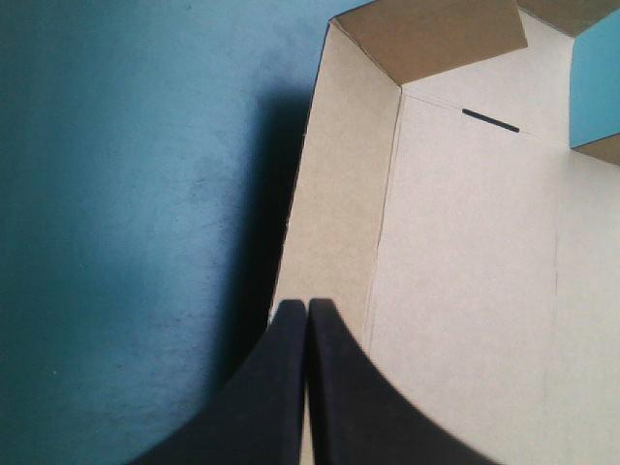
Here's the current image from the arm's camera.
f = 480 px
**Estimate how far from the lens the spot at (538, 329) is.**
about 387 mm

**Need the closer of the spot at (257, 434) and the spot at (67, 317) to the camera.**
the spot at (257, 434)

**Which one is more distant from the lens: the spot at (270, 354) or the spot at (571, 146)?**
the spot at (571, 146)

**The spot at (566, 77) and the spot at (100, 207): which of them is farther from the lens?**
the spot at (566, 77)

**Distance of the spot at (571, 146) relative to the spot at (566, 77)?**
about 61 mm

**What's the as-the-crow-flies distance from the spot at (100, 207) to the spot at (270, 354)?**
about 207 mm

